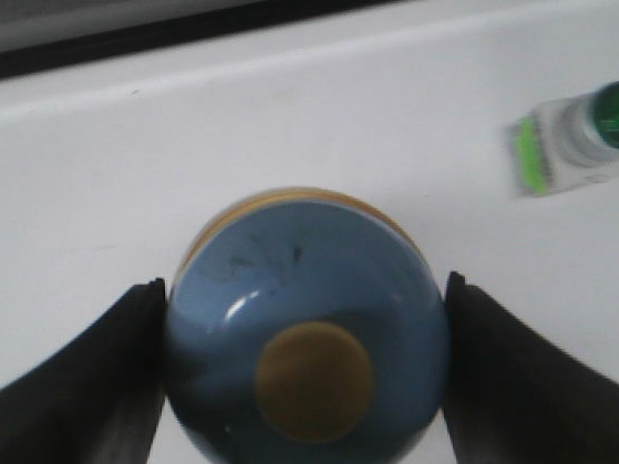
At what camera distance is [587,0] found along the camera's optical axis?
10.82 inches

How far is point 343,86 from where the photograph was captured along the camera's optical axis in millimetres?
270

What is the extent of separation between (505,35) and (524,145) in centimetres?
6.8

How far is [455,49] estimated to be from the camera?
27.2cm

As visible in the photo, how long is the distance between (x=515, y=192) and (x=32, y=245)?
0.231 meters

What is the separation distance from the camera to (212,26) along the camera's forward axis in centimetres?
26.9

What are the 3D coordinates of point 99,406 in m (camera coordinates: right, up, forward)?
(-0.031, -0.026, 0.083)

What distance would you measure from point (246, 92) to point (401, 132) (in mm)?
80

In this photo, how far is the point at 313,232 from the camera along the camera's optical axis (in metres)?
0.096

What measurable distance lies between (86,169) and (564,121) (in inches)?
8.36

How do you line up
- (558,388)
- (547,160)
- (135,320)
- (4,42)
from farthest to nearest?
(4,42) > (547,160) > (135,320) > (558,388)

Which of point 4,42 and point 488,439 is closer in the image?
point 488,439

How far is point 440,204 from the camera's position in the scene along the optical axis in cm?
26.4

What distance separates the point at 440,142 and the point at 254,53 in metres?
0.103

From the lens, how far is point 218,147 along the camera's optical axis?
0.869 feet

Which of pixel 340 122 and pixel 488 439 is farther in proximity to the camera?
pixel 340 122

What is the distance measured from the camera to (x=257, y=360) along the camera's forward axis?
9.2 cm

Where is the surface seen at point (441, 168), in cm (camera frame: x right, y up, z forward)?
(6.5, 3.1, 26.6)

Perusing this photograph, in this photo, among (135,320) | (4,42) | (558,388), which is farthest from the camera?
(4,42)

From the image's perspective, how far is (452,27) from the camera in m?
0.274

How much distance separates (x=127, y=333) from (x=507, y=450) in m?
0.065

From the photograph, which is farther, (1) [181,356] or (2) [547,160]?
(2) [547,160]

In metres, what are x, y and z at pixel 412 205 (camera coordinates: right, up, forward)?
(0.050, 0.013, 0.264)
